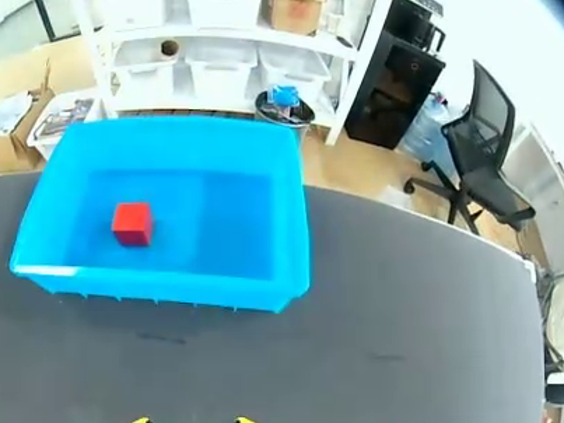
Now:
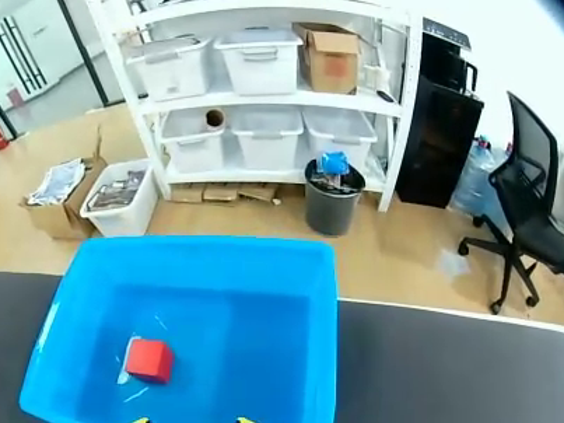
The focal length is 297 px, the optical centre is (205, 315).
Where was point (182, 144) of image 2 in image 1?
[134, 73]
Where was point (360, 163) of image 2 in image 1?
[311, 98]
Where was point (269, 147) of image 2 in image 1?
[221, 78]
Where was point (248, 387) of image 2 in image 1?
[224, 245]
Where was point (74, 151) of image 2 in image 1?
[20, 86]
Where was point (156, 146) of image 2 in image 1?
[106, 75]
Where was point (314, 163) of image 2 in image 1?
[265, 94]
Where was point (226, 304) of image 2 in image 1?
[199, 181]
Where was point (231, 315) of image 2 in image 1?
[205, 189]
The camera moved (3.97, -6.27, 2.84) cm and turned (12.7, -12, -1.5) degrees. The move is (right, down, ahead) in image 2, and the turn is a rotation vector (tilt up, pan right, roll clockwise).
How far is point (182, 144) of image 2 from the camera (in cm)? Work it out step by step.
Same point in image 1: (134, 73)
Lens distortion: too large to triangulate
Estimated depth ≈ 115.6 cm
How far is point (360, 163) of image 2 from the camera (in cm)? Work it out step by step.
Same point in image 1: (311, 98)
Lens distortion: too large to triangulate
Estimated depth ≈ 102.4 cm
